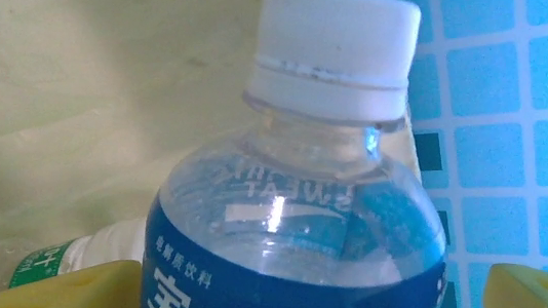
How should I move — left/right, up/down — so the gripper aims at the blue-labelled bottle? In its own frame, the gripper should go toward the blue-labelled bottle by 0.4 centimetres left and 2.1 centimetres up.
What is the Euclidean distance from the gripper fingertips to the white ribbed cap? The white ribbed cap sits 5.3 centimetres from the gripper's fingertips.
